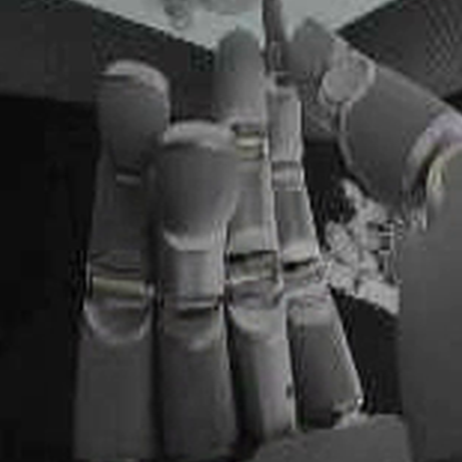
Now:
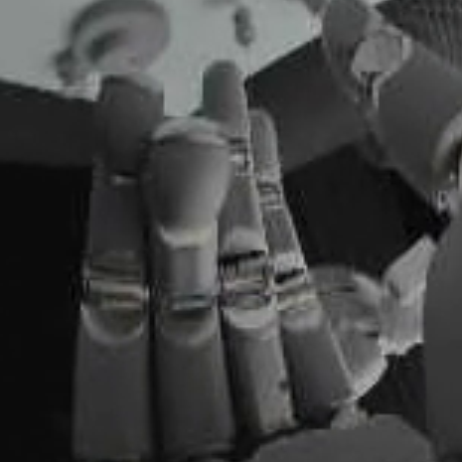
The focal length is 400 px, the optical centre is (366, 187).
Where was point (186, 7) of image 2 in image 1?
out of view
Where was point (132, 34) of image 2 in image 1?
out of view
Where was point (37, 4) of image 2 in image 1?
out of view
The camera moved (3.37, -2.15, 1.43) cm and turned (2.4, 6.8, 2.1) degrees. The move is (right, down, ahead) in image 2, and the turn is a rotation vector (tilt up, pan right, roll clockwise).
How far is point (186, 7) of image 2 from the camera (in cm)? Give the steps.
Match in image 1: out of view, so can't triangulate
Depth ≈ 23.0 cm
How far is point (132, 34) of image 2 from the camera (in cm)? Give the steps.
Match in image 1: out of view, so can't triangulate
Depth ≈ 20.3 cm
